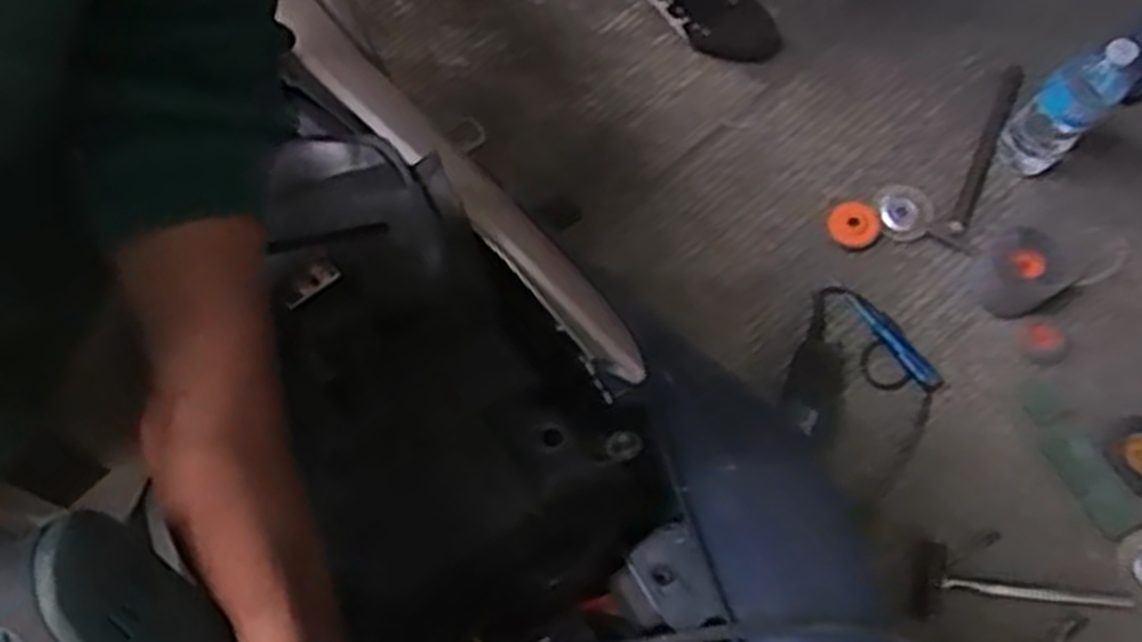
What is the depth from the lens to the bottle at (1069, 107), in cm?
138.3
